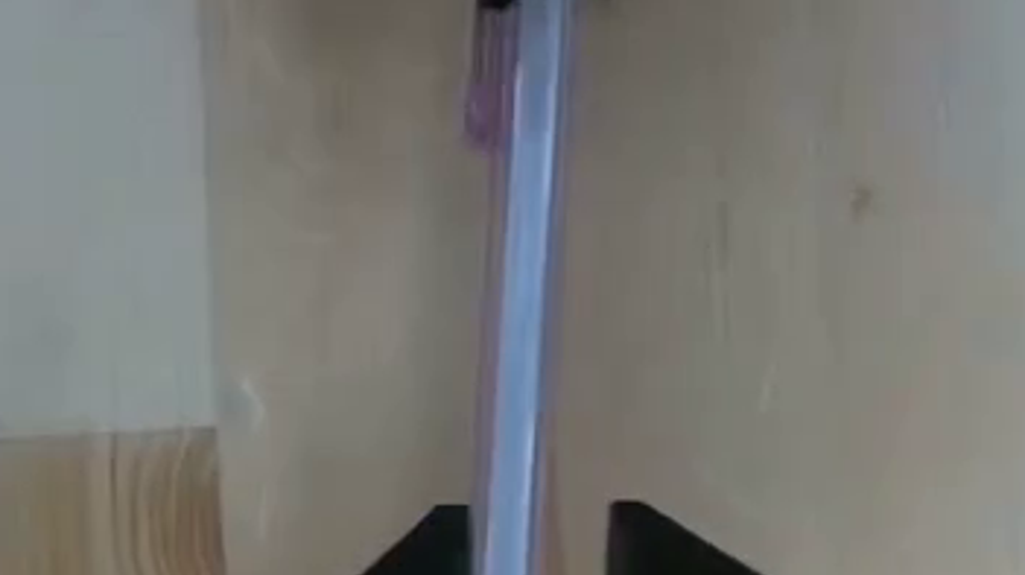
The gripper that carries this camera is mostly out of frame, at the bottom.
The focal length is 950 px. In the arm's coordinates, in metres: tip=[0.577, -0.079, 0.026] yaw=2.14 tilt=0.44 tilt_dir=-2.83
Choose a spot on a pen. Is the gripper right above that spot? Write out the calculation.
Pen: pixel (512, 348)
Going straight down, the gripper lands at: (532, 544)
Error right in the picture ~ -0.002 m
Error up in the picture ~ 0.024 m
Picture right, in the arm's axes = (cos(yaw), sin(yaw)) = (cos(2.14), sin(2.14)) = (-0.539, 0.842)
Picture up, in the arm's axes = (-sin(yaw), cos(yaw)) = (-0.842, -0.539)
Move = error right * picture right + error up * picture up = -0.002 * (-0.539, 0.842) + 0.024 * (-0.842, -0.539) = (-0.019, -0.015) m
Target = tip + move = (0.577, -0.079) + (-0.019, -0.015) = (0.558, -0.094) m
Distance to move = sqrt((-0.019)**2 + (-0.015)**2) = 0.024 m
Lined up (within 0.02 m)? 0.024 >= 0.02, so no
